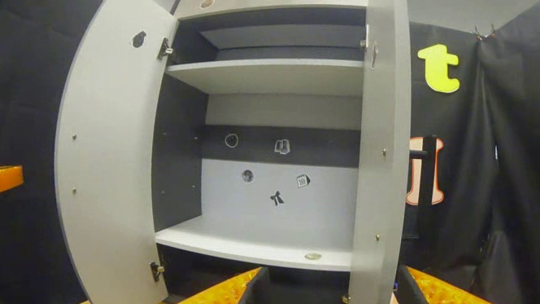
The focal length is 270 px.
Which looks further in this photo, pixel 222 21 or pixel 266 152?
pixel 266 152

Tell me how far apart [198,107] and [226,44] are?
257mm

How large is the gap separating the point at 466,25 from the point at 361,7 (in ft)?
3.303

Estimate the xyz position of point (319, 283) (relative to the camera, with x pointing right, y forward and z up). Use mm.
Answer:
(120, 648, -422)

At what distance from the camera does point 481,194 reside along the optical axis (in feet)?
2.710

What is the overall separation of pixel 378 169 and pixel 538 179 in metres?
0.815

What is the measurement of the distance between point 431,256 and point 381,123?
38.31 inches

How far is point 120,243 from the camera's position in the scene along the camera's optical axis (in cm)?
47.6

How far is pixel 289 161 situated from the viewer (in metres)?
0.784

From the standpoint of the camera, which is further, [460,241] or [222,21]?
[460,241]

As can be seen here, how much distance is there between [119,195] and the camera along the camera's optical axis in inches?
19.55

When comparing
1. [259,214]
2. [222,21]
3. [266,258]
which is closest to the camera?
[266,258]

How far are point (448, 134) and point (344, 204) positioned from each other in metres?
0.624

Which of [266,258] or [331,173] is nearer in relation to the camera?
[266,258]

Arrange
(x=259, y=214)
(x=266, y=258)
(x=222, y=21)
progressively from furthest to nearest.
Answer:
(x=259, y=214), (x=222, y=21), (x=266, y=258)

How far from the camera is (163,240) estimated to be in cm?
56.3

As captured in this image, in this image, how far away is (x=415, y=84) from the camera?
99.1 cm

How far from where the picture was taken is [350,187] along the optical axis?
0.746m

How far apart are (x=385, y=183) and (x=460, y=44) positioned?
1287mm

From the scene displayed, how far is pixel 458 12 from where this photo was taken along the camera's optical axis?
976mm

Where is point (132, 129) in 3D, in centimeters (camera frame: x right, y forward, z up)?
(-32.0, 53.5, 6.0)

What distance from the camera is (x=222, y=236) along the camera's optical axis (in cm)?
62.4

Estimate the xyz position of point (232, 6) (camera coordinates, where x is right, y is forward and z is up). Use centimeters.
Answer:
(-12.5, 58.2, 42.5)
